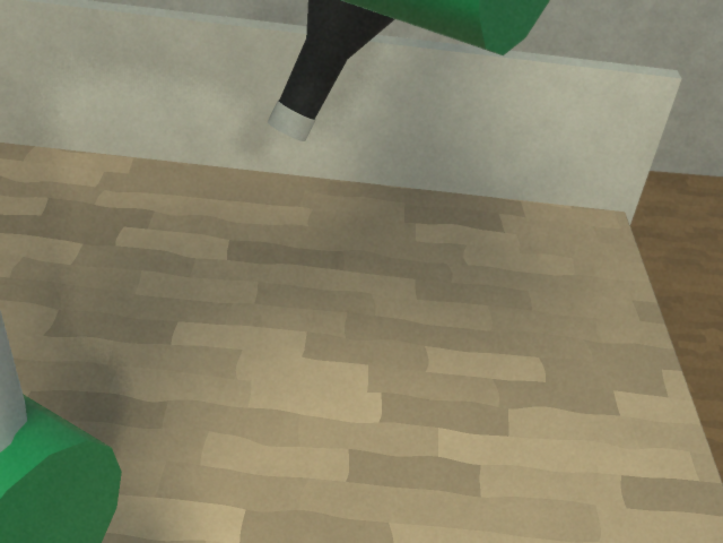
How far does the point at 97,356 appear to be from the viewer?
0.79 metres

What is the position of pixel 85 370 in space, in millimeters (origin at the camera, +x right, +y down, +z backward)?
(-232, 83, -775)

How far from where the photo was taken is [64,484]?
43.1 cm

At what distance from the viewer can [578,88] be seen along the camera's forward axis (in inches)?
38.58

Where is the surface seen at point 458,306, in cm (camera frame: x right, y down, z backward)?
(9.4, 3.4, -89.9)

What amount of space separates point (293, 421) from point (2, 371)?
0.38 m

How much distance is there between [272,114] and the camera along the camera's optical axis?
64.4 centimetres

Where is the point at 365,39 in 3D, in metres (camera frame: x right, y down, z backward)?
(0.003, -0.157, -0.625)

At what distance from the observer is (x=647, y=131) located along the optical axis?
1009mm

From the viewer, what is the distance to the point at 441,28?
36.1 cm

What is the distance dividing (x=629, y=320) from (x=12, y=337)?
0.58 metres

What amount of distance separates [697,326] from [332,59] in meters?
2.01

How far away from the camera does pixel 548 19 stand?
8.858ft

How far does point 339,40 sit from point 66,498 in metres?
0.34

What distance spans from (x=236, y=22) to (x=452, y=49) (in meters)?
0.23

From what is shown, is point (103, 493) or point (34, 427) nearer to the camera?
point (34, 427)

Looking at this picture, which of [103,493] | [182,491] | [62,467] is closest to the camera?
[62,467]

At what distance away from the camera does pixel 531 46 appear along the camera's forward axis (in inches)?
108.27

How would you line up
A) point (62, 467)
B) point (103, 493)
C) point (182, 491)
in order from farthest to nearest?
point (182, 491) → point (103, 493) → point (62, 467)

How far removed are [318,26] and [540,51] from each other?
2269 millimetres

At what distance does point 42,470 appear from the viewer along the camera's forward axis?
41.0 centimetres

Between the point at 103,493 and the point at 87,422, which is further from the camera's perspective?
the point at 87,422

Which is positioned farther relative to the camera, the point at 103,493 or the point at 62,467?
the point at 103,493
